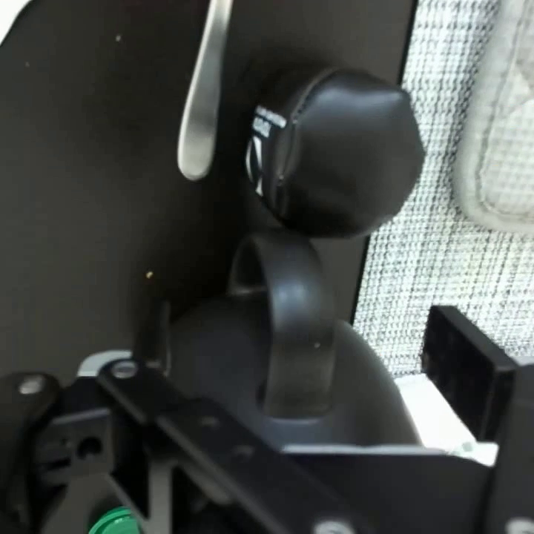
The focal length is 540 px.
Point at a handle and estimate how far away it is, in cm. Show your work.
Pixel: (277, 264)
Edge pixels: (262, 233), (317, 416)
Size in the image = sqrt((317 - 262)^2 + (416 - 233)^2) = 191 px
True size ≈ 5.7 cm
Distance from the camera = focal length * true size / size in the image = 540 * 5.7 / 191 = 16.1 cm
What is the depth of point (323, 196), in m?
0.173
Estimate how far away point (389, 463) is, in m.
0.094
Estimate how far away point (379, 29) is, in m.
0.199
